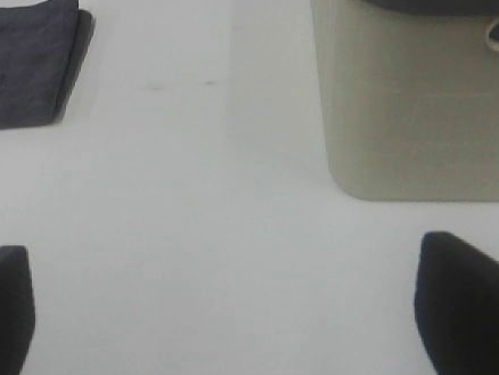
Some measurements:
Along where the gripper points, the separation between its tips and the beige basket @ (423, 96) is 0.224 m.
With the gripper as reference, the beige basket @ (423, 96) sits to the right.
